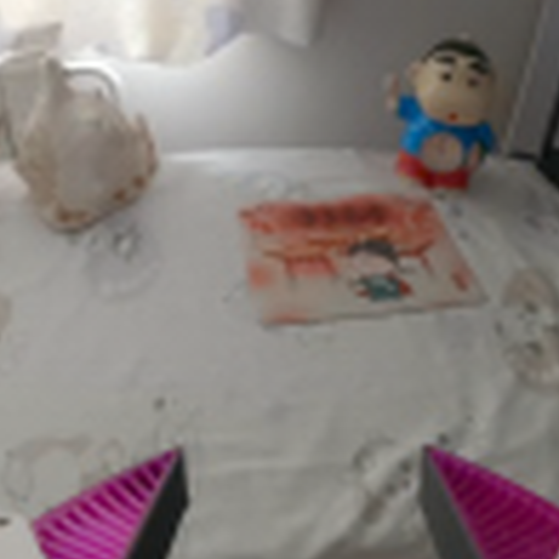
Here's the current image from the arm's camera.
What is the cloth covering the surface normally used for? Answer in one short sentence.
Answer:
It is normally used to cover and protect a surface such as a table.
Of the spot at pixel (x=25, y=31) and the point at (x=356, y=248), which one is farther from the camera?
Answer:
spot at pixel (x=25, y=31)
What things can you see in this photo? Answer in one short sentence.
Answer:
A pale jug-like object, a cartoon boy figure and a flat reddish piece with a cartoon picture sit on a white patterned cloth, with a pale curtain behind and magenta gripper fingers in front.
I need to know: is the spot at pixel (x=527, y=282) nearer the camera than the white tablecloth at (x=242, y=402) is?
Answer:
no
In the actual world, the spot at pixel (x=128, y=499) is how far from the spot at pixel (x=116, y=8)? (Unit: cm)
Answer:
77.3
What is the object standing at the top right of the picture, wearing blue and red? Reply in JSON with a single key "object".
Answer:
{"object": "cartoon boy figurine"}
